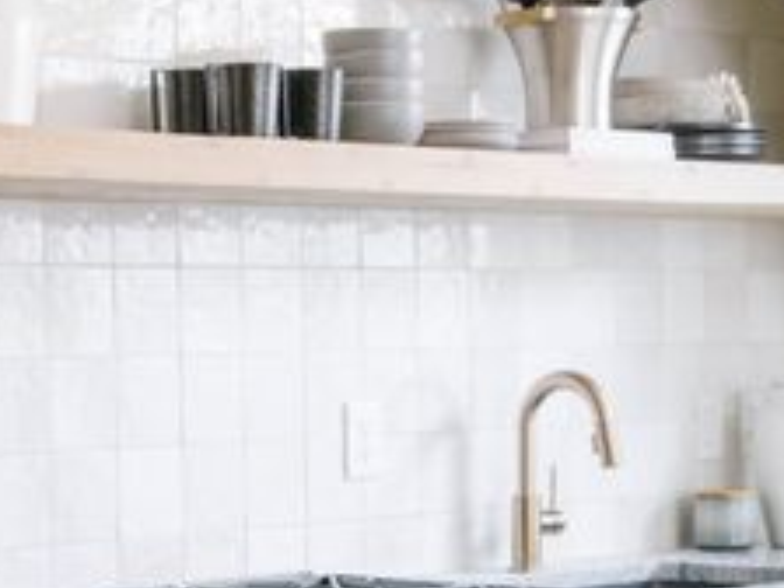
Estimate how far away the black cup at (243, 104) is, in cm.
336.5
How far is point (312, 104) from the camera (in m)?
3.453
